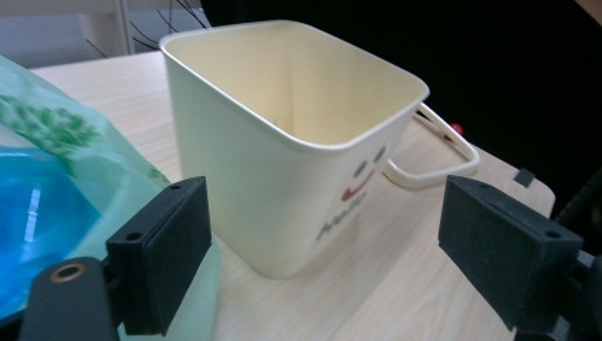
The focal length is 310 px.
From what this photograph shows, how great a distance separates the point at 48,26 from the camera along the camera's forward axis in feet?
6.255

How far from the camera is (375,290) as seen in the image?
0.263 meters

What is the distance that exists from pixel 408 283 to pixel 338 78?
0.654 feet

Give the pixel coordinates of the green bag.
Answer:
[64,185]

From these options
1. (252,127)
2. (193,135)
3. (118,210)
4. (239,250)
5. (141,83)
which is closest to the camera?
(118,210)

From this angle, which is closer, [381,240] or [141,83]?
[381,240]

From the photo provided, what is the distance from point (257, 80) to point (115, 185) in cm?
18.6

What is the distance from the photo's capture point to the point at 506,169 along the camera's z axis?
1.489 ft

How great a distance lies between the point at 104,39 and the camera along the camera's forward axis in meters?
1.696

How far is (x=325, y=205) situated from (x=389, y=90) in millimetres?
127

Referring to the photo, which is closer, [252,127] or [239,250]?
[252,127]

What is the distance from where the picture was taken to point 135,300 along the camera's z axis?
6.6 cm

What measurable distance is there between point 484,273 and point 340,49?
0.812 ft

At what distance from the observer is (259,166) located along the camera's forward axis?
185 millimetres

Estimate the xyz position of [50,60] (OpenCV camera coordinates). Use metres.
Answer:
(-1.346, -0.593, 1.642)

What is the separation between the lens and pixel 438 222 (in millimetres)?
342

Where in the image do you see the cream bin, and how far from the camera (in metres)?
(298,142), 0.152 metres

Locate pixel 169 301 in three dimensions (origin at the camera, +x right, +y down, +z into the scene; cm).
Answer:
(-3.1, 3.1, 7.3)

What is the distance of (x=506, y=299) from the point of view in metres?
0.072
